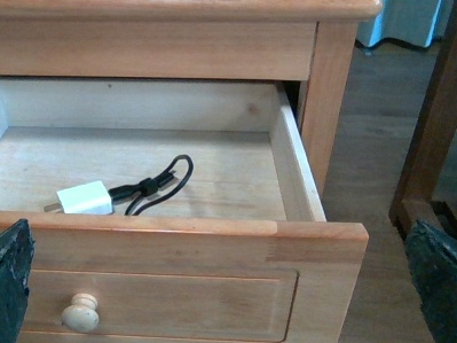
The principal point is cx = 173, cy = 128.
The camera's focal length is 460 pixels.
How far is the round knob from the fingertips along the camera's axes (x right, y down, z forward)? Express x, y, z in millimeters as the signed offset from the fingertips to it. (-71, 105, 206)
